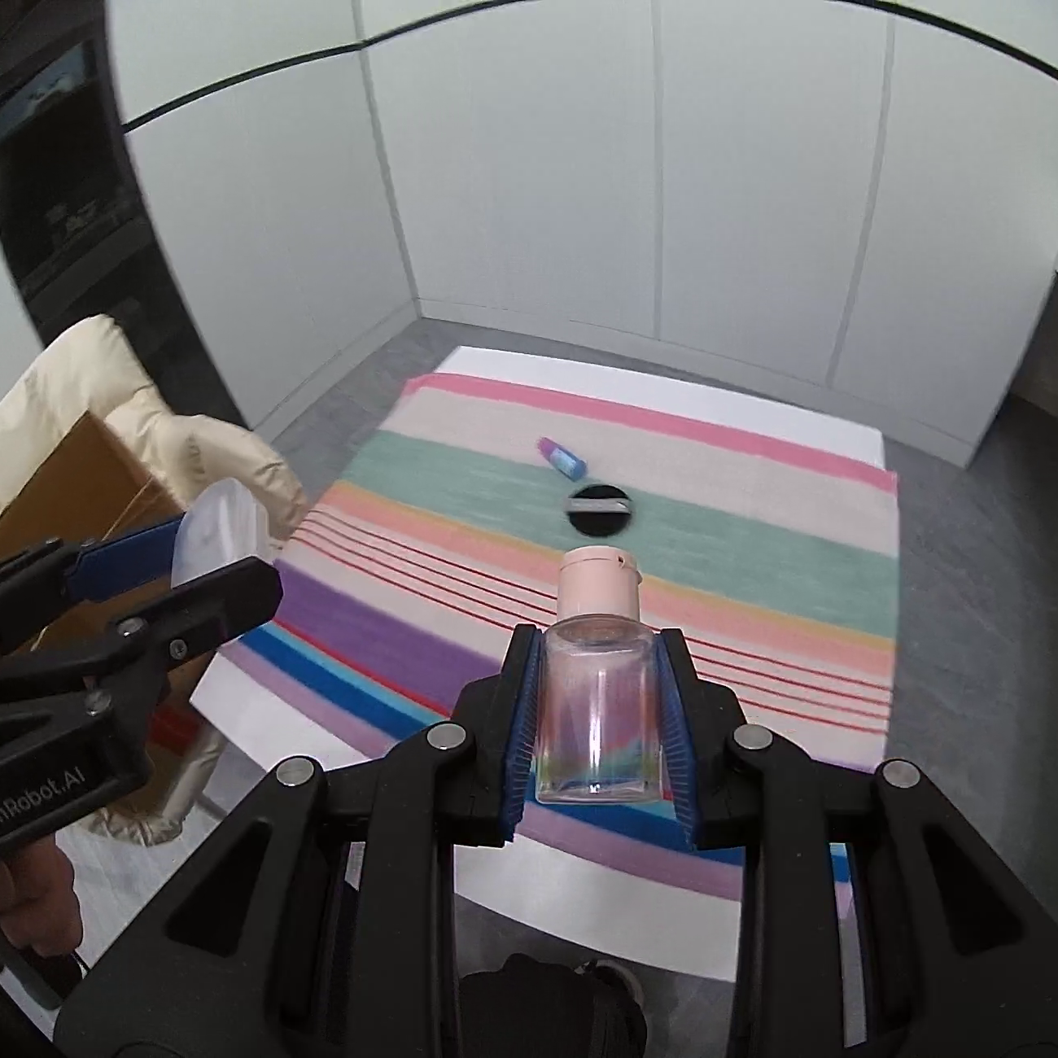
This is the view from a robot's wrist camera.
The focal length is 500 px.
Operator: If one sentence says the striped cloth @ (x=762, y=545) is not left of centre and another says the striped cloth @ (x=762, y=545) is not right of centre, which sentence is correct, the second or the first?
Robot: the first
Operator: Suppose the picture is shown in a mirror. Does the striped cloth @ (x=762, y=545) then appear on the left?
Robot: yes
